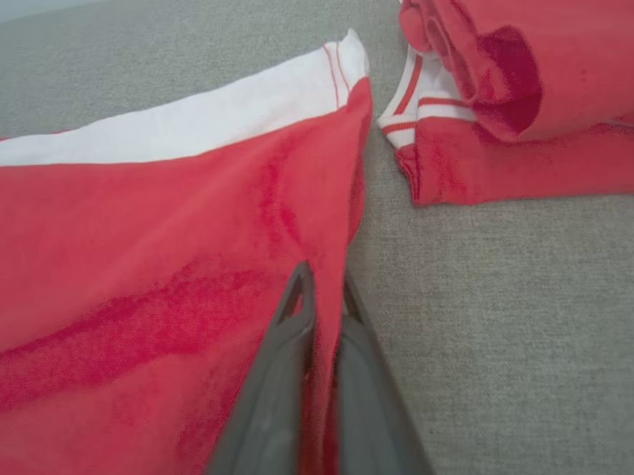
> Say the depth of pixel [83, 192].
16 centimetres.
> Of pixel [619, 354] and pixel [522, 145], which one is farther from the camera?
Pixel [522, 145].
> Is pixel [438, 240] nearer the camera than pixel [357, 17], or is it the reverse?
Pixel [438, 240].
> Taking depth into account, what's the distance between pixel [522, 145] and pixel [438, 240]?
5 centimetres.
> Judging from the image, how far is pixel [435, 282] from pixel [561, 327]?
4 centimetres.
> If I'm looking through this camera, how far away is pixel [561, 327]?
11 centimetres.
